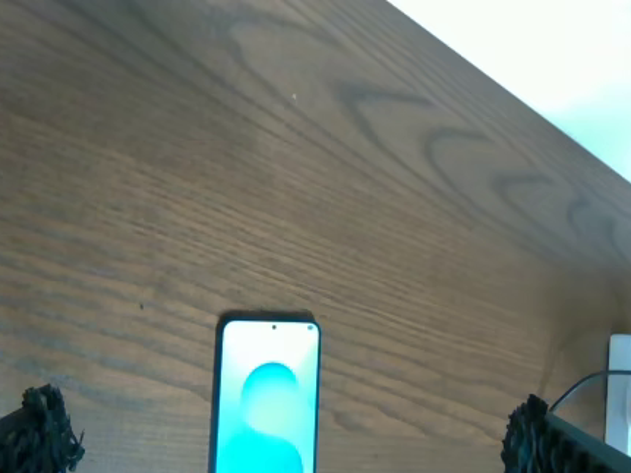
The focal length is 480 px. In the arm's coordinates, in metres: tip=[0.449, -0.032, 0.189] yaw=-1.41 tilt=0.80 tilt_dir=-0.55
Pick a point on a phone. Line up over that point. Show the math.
Phone: pixel (265, 381)
Spot straight below the gripper: (85, 360)
Error right in the image ≈ 0.107 m
Error up in the image ≈ -0.017 m
Image right, in the arm's axes = (cos(yaw), sin(yaw)) = (cos(-1.41), sin(-1.41)) = (0.160, -0.987)
Image up, in the arm's axes = (-sin(yaw), cos(yaw)) = (0.987, 0.160)
Move = error right × image right + error up × image up = 0.107 × (0.160, -0.987) + (-0.017) × (0.987, 0.160) = (0.000, -0.108) m
Target = tip + move = (0.449, -0.032) + (0.000, -0.108) = (0.449, -0.140) m
Length of the move = √(0.000² + (-0.108)²) = 0.108 m
Lined up before moving (within 0.02 m)? 0.108 ≥ 0.02, so no
